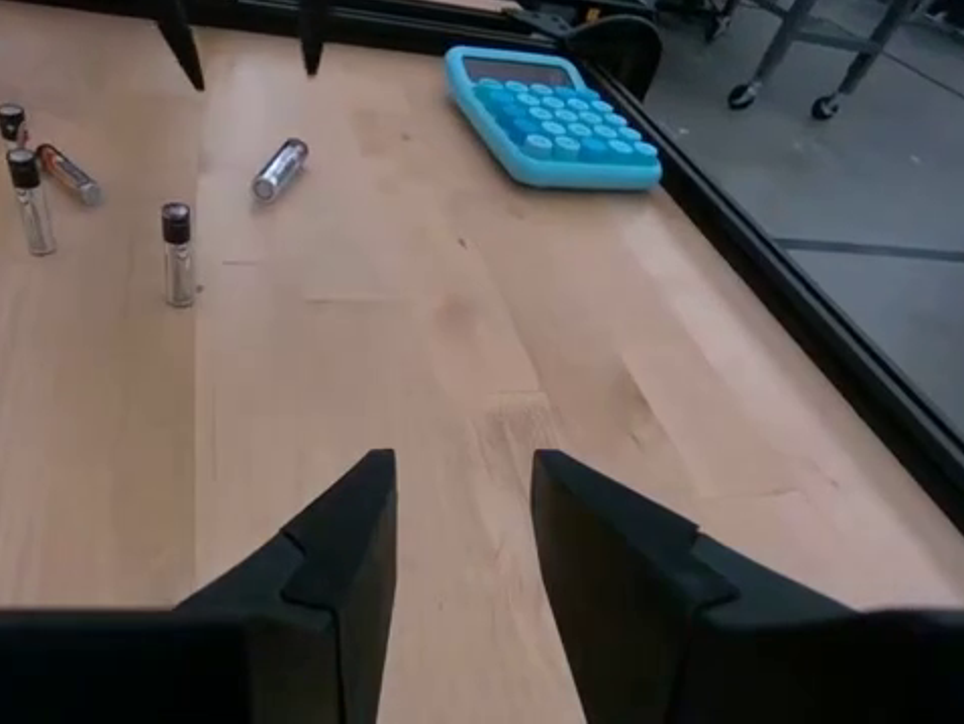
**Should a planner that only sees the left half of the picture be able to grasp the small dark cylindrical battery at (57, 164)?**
yes

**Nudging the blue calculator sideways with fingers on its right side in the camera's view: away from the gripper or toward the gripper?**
toward the gripper

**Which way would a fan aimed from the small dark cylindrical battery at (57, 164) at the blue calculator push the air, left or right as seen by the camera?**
right

